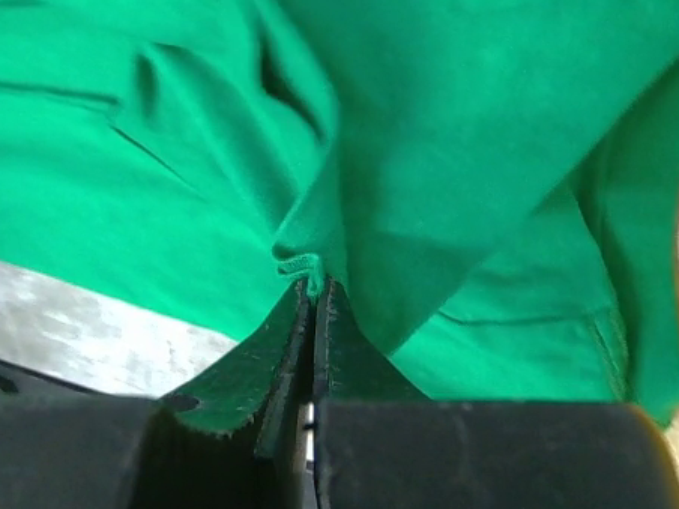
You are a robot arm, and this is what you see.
Please report the distance between the lens and point (x=301, y=149). Give it in meters. Number only.
0.20

Can you tell how far point (x=643, y=32) is from the camera? Give it in meters. Number only.
0.15

What's the distance to point (x=488, y=335) from the camera position? Give it in meters. Number only.
0.20

